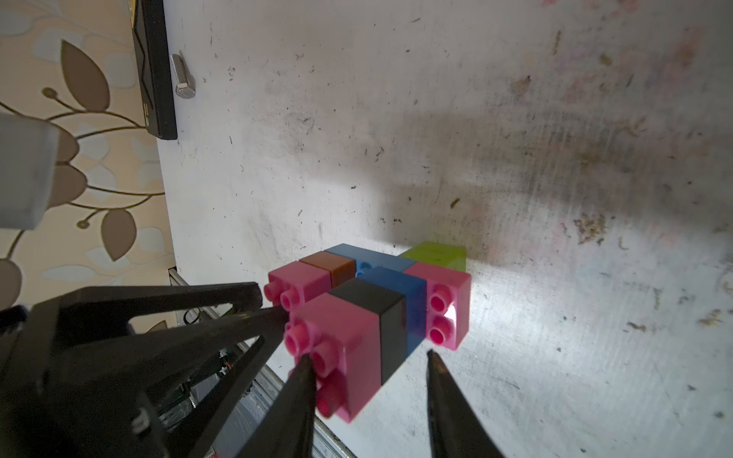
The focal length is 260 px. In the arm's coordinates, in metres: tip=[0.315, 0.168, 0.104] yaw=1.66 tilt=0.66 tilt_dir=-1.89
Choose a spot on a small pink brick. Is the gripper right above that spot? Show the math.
Small pink brick: at (449, 283)
Where the gripper would land: (374, 369)
Offset right in the image ≈ 0.008 m
Offset up in the image ≈ 0.016 m
Image right, in the arm's axes = (cos(yaw), sin(yaw)) = (cos(1.66), sin(1.66)) = (-0.089, 0.996)
Image up, in the arm's axes = (-sin(yaw), cos(yaw)) = (-0.996, -0.089)
Move = offset right × image right + offset up × image up = 0.008 × (-0.089, 0.996) + 0.016 × (-0.996, -0.089) = (-0.017, 0.007) m
Goal = tip + move = (0.315, 0.168) + (-0.017, 0.007) = (0.298, 0.175) m
Length of the move = √((-0.017)² + 0.007²) = 0.018 m
Lined up (within 0.02 m)? 0.018 < 0.02, so yes
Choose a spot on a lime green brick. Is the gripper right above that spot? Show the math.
Lime green brick: at (433, 253)
Where the gripper would land: (374, 369)
Offset right in the image ≈ -0.015 m (as if seen from straight overhead; perspective puts the point's pixel right of the landing spot)
Offset up in the image ≈ 0.015 m
Image right, in the arm's axes = (cos(yaw), sin(yaw)) = (cos(1.66), sin(1.66)) = (-0.089, 0.996)
Image up, in the arm's axes = (-sin(yaw), cos(yaw)) = (-0.996, -0.089)
Move = offset right × image right + offset up × image up = -0.015 × (-0.089, 0.996) + 0.015 × (-0.996, -0.089) = (-0.014, -0.016) m
Goal = tip + move = (0.315, 0.168) + (-0.014, -0.016) = (0.301, 0.152) m
Length of the move = √((-0.014)² + (-0.016)²) = 0.021 m
Lined up (within 0.02 m)? 0.021 ≥ 0.02, so no
